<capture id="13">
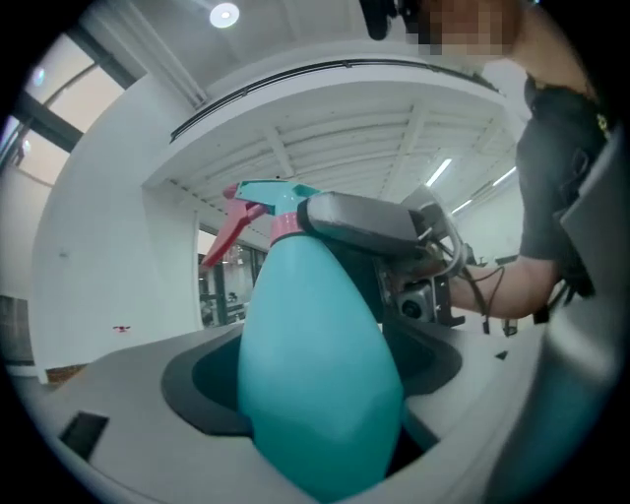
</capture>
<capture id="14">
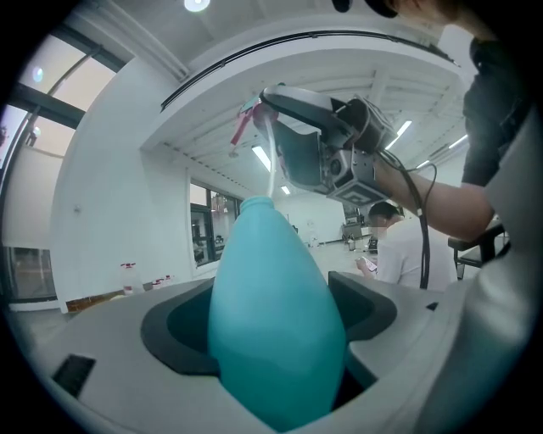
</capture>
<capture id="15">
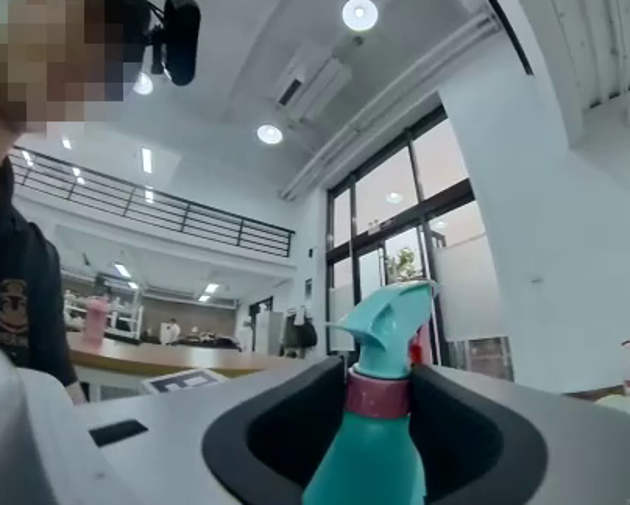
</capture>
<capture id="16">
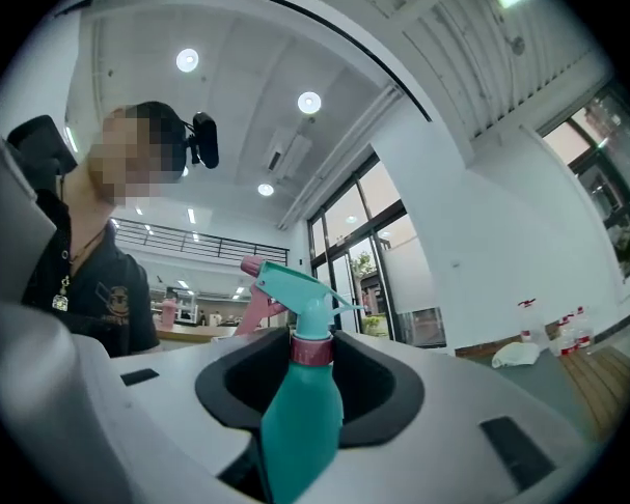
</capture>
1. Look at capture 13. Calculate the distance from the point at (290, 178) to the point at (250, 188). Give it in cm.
170.9 cm
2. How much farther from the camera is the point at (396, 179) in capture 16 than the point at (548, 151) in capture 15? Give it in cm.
104.3 cm
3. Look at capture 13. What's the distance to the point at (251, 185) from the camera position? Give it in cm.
12.0 cm
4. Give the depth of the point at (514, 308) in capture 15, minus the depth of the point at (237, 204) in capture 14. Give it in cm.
-293.2 cm
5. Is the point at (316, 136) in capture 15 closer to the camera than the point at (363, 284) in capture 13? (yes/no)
no
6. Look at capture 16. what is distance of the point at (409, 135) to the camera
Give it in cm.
230.6 cm
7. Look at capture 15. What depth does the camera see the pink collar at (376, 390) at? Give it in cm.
8.9 cm
